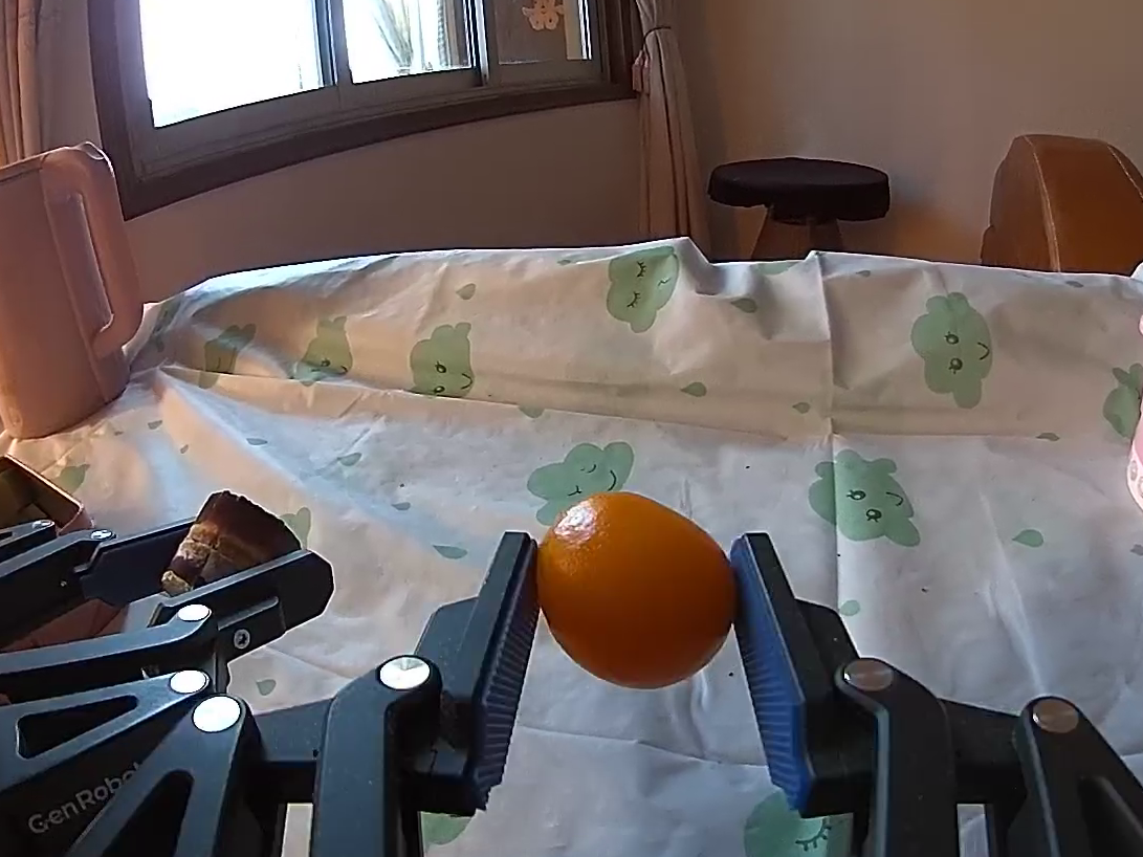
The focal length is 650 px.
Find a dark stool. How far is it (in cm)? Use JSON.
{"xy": [806, 193], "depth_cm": 181.5}
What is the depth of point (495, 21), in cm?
167.5
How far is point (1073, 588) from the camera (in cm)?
19.4
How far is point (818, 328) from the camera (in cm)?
32.4
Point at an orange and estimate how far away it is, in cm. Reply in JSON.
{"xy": [636, 586], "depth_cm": 10.4}
